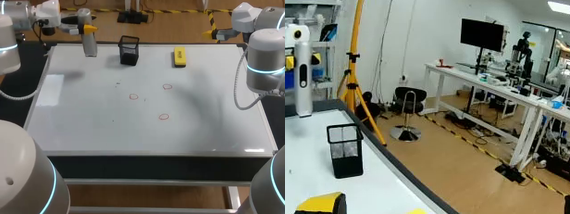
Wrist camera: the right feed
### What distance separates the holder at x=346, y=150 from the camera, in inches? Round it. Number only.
16

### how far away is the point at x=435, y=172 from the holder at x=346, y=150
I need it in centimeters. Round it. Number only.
138

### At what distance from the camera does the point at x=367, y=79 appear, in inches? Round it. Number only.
107

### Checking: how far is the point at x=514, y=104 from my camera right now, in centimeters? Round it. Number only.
355

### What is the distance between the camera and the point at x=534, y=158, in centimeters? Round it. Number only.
199

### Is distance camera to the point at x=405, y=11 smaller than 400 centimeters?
Yes

